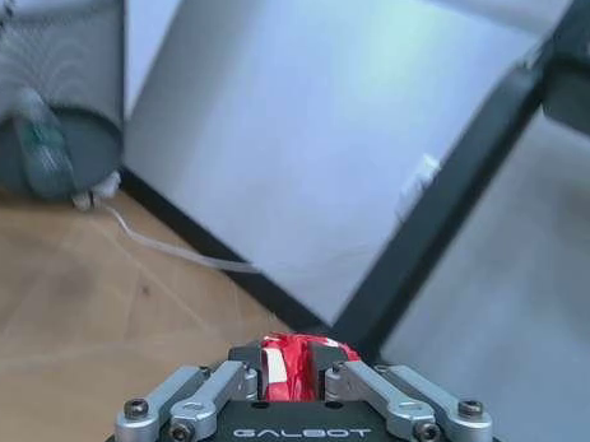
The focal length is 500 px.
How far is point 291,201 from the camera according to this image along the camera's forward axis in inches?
41.98

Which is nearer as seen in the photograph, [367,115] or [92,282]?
[92,282]

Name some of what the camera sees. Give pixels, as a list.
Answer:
- bin [10,49]
- green label [42,138]

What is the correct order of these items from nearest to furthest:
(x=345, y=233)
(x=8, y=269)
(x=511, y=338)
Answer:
(x=8, y=269), (x=511, y=338), (x=345, y=233)

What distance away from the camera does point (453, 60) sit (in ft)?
3.083

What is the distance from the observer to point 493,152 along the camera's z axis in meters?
0.628

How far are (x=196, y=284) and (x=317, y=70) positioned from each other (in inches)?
20.71

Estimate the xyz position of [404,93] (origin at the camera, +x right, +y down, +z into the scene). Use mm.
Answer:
(207, -243, 977)

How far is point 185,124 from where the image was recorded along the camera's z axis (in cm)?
124.3

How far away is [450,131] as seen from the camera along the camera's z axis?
0.924 m

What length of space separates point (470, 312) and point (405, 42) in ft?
1.716

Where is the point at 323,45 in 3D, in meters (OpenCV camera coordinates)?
(0.057, -0.372, 1.077)

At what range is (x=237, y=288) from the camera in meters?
1.104

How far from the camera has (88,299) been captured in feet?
2.572

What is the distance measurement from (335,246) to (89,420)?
0.583 metres

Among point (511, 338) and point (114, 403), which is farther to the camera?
point (511, 338)

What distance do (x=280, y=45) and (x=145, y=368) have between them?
768mm

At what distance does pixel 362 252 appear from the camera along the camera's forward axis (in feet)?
3.194
